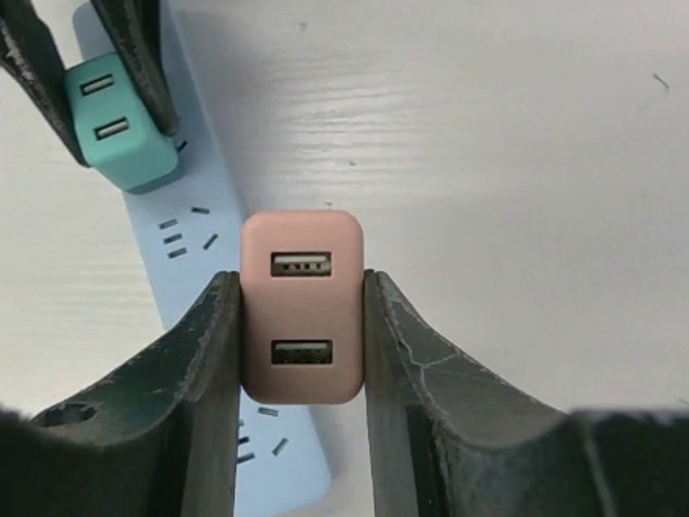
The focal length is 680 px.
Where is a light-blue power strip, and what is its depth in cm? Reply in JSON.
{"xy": [188, 216], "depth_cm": 27.5}
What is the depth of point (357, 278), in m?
0.137
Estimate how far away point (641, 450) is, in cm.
3.3
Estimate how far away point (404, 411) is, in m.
0.076
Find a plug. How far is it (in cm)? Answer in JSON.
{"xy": [303, 245], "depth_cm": 13.6}
